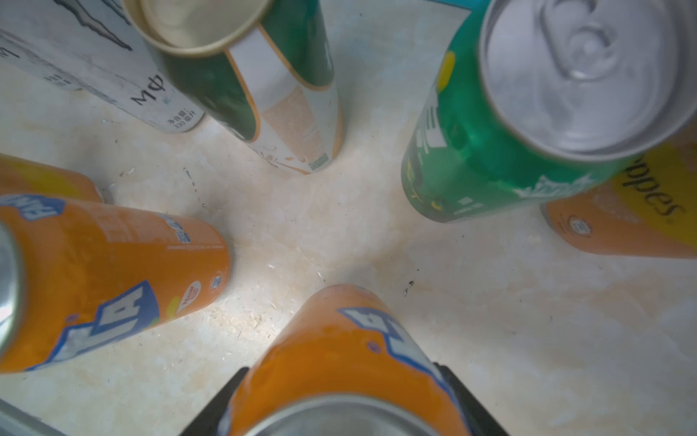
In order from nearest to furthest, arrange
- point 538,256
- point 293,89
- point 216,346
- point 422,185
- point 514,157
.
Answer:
1. point 514,157
2. point 293,89
3. point 422,185
4. point 538,256
5. point 216,346

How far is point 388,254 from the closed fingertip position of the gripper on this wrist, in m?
0.091

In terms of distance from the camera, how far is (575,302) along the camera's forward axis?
160 millimetres

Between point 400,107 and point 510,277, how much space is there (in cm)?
13.3

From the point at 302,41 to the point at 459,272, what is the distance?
0.153 metres

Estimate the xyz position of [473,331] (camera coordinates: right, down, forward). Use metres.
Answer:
(0.088, 0.063, 0.166)

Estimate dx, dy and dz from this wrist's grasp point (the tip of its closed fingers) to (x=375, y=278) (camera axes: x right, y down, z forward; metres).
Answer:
(0.022, -0.020, 0.078)

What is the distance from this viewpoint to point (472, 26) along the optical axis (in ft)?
0.216

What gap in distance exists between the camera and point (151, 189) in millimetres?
194

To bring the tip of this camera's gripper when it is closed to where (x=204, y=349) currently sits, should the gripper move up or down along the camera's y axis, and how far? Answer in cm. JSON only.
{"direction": "down", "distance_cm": 3.3}

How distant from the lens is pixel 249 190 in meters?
0.185

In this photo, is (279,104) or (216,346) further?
(216,346)

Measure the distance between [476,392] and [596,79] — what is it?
175mm

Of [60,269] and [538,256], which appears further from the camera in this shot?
[538,256]

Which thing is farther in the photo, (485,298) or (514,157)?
(485,298)

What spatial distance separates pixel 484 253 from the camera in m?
0.166

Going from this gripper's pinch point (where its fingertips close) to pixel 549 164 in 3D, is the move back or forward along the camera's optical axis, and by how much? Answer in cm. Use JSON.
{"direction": "back", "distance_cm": 3.3}

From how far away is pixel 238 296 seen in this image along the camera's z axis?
184 millimetres

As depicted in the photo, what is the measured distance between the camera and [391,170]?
17.4cm

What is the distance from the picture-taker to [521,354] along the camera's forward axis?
0.162 meters

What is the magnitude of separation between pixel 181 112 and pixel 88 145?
103 millimetres

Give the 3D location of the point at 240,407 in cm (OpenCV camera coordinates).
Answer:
(-2.3, 3.7, 5.5)

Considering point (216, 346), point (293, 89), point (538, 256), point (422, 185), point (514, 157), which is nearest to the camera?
point (514, 157)

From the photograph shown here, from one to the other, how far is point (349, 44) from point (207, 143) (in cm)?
12.8

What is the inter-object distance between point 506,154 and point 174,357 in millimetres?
241

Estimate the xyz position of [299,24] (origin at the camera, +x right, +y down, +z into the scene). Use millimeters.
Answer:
(-14, -62, 77)

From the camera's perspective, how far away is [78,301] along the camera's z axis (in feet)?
0.286
